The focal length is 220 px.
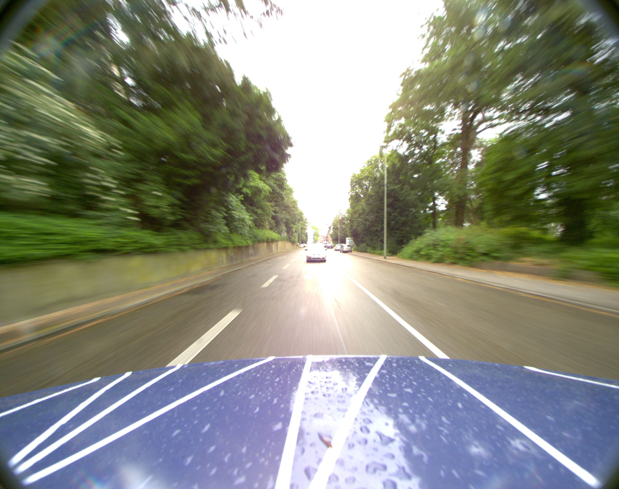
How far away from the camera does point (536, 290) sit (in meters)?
6.64

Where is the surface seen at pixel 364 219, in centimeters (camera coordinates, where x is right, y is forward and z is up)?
(683, 2759, 351)

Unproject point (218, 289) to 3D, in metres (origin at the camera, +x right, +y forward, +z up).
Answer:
(-3.68, 8.69, -1.69)

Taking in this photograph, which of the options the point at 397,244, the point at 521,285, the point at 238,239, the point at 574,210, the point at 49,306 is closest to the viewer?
the point at 49,306

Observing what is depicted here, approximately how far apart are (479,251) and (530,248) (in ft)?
5.70

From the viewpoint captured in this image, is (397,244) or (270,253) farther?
(270,253)

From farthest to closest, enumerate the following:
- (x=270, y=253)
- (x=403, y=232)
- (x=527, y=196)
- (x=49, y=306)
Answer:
(x=270, y=253) > (x=403, y=232) > (x=527, y=196) > (x=49, y=306)

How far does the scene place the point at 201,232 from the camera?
12945 millimetres

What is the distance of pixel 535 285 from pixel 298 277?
29.2ft

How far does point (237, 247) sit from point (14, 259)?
13.1 meters

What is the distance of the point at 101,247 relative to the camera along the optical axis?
6.24 m

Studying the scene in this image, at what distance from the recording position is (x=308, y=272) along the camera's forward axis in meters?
12.5

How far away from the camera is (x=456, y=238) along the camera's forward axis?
12924 mm

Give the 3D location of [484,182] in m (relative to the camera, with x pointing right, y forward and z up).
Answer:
(7.55, 9.45, 2.78)

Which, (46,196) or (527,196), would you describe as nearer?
(46,196)

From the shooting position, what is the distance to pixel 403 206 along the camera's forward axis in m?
19.9

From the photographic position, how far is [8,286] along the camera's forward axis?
4443mm

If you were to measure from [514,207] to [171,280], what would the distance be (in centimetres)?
1473

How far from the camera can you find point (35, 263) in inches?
189

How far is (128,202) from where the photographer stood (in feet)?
28.0

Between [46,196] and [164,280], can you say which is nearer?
[46,196]

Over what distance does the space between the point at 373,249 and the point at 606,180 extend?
23362mm

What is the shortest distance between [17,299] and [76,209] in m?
3.09
